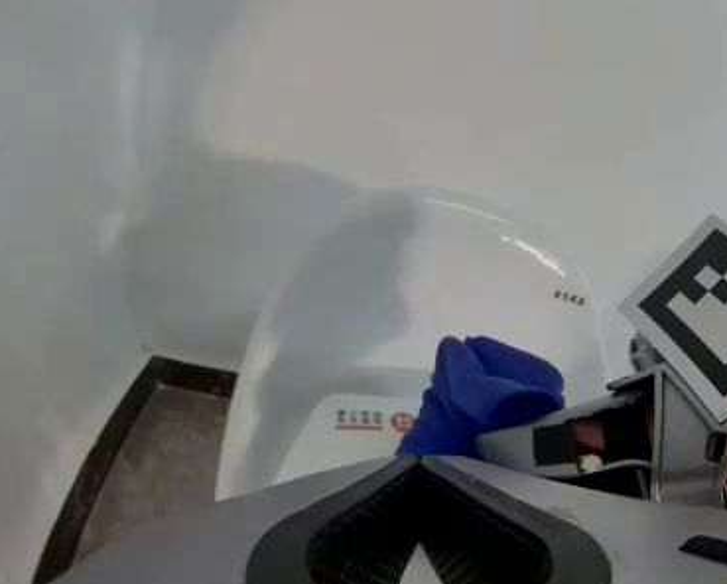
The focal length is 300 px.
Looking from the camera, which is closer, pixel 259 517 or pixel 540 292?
pixel 259 517

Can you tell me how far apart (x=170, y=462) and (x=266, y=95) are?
74.3 cm

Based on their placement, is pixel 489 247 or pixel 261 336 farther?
pixel 489 247

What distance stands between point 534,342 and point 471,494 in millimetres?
292

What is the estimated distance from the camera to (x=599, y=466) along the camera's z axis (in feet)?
0.337

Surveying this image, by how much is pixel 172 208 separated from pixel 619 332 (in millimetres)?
1211

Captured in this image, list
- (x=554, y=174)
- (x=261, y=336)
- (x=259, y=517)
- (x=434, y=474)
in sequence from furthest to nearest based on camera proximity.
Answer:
1. (x=554, y=174)
2. (x=261, y=336)
3. (x=434, y=474)
4. (x=259, y=517)

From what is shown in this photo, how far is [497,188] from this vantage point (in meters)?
0.534

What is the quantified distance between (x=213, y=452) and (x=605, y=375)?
761mm

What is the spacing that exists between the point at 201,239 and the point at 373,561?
0.615 meters

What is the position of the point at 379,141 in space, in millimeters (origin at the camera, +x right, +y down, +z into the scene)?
(22, -266, 497)

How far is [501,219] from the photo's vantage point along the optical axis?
0.879 ft

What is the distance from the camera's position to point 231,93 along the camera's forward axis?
451mm

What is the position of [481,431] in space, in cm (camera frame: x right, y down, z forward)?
(6.6, 8.0, 15.0)

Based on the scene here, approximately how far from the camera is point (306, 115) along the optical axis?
47.5 centimetres

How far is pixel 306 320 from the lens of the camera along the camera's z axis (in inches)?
9.09

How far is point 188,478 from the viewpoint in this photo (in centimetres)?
53.0

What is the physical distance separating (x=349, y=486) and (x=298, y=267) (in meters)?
0.166

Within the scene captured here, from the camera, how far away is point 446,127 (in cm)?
48.6

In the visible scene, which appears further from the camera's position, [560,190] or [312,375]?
[560,190]

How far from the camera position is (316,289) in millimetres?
232

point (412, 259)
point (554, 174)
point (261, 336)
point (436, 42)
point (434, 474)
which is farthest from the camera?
point (554, 174)

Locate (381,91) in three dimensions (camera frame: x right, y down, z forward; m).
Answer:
(0.021, -0.342, 0.459)
